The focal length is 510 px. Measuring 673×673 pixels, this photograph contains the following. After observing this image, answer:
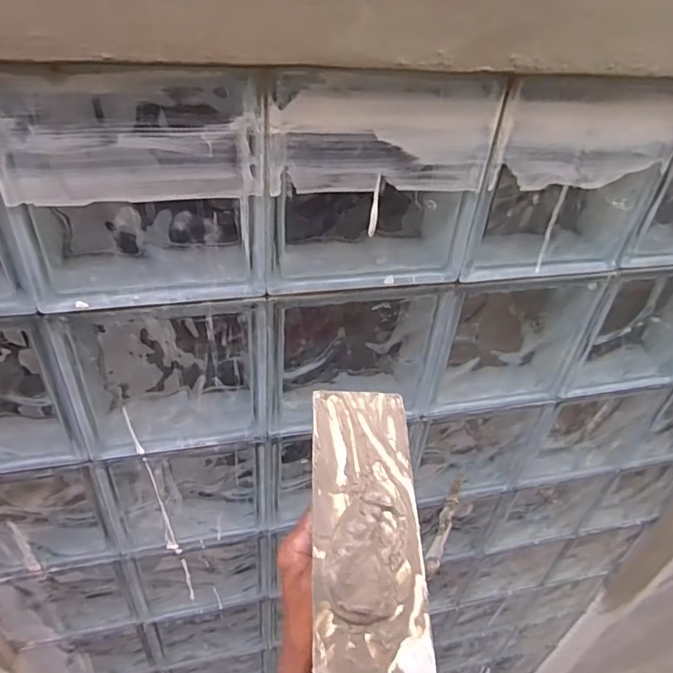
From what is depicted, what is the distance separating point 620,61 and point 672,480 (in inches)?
32.12

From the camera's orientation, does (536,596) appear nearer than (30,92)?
No

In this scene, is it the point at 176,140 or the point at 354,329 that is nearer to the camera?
the point at 176,140

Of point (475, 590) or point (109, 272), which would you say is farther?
point (475, 590)

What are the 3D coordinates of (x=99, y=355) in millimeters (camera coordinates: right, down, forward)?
(-220, 18, 467)

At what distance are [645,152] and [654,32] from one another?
0.111 metres

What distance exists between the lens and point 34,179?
0.359 m

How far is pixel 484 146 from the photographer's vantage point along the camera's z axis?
436 millimetres

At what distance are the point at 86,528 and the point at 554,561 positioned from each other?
0.891 m

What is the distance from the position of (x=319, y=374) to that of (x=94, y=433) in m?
0.242

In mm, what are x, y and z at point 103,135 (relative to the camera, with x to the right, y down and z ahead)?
(-163, -140, 356)

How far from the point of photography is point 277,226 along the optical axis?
440 millimetres

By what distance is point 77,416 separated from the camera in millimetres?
498

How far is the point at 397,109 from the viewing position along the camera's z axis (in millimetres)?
397

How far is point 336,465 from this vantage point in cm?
36.9

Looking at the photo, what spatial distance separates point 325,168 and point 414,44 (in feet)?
0.342

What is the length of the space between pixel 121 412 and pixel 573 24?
50.8 centimetres

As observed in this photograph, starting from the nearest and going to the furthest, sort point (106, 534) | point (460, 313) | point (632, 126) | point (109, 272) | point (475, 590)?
point (109, 272)
point (632, 126)
point (460, 313)
point (106, 534)
point (475, 590)

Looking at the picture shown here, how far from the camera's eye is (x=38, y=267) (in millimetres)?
400

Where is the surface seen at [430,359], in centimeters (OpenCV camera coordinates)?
(10.5, 2.6, 58.2)

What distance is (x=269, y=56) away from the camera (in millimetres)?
342

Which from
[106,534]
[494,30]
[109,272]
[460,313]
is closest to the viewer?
[494,30]

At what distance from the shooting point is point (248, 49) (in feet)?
1.101
